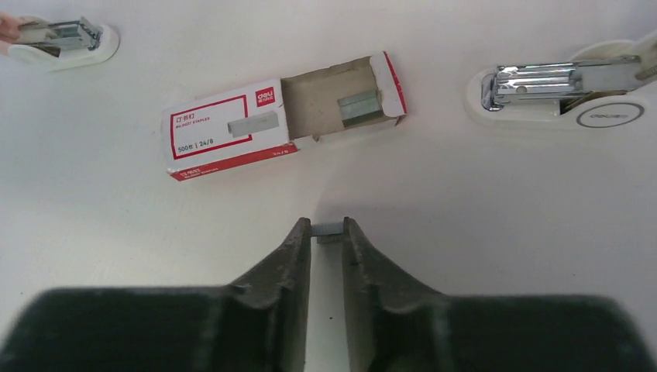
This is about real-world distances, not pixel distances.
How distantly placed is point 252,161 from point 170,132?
0.149ft

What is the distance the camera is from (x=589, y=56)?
151 millimetres

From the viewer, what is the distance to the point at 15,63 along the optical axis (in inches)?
9.75

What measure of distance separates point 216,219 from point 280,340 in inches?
5.18

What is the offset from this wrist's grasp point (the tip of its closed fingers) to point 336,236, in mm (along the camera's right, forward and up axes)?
(4, 7, -7)

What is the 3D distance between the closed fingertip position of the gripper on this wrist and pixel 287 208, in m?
0.027

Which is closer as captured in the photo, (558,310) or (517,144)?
(558,310)

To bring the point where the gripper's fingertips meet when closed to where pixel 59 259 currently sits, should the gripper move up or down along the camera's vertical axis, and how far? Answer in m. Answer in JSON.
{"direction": "down", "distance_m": 0.025}

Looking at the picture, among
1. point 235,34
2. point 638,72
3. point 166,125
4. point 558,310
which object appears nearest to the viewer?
point 558,310

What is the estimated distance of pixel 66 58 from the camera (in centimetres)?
22.4

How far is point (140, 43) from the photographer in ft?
0.736

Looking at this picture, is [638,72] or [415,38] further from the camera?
[415,38]

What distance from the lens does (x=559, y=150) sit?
146mm

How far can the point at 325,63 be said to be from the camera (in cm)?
18.7

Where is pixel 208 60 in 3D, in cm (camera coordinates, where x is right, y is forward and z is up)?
(-7.6, 20.6, 7.9)

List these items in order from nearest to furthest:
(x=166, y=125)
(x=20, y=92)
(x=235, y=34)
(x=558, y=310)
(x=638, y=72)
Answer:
(x=558, y=310) → (x=638, y=72) → (x=166, y=125) → (x=235, y=34) → (x=20, y=92)

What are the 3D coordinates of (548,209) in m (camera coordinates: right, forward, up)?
(0.092, 0.140, -0.010)

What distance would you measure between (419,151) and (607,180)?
3.07 inches

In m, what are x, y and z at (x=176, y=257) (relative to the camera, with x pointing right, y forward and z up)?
(-0.081, 0.172, -0.037)

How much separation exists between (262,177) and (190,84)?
0.272 ft

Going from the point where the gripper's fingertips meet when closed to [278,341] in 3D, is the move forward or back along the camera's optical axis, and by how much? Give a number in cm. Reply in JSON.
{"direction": "back", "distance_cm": 9.7}

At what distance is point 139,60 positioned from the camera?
0.220 meters

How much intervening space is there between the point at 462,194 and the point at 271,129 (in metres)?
0.095

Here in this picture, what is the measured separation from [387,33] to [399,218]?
103 millimetres

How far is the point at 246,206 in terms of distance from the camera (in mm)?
171

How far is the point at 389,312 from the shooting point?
4.2cm

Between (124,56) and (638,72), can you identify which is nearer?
(638,72)
